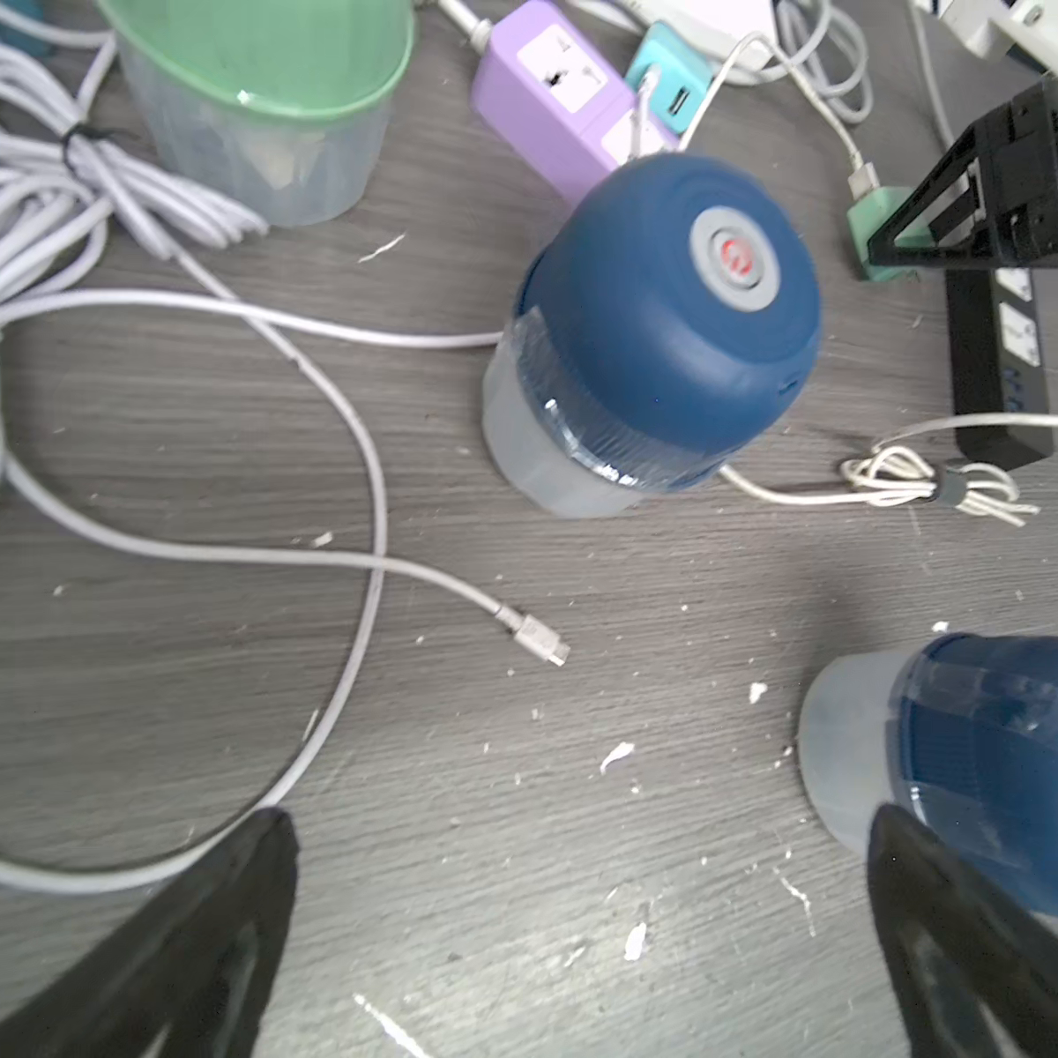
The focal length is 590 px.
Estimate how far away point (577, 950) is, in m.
0.207
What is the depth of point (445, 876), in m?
0.196
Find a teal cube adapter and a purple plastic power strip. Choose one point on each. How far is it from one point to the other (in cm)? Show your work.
Teal cube adapter: pixel (666, 53), depth ≈ 29.6 cm
Purple plastic power strip: pixel (554, 97), depth ≈ 26.2 cm
Difference in the image plane ≈ 7.0 cm
Depth difference = 29.6 − 26.2 = 3.4 cm
Total distance = √(difference in the image plane² + depth difference²) = √(7.0² + 3.4²) = 7.8 cm
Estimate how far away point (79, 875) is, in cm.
15.9
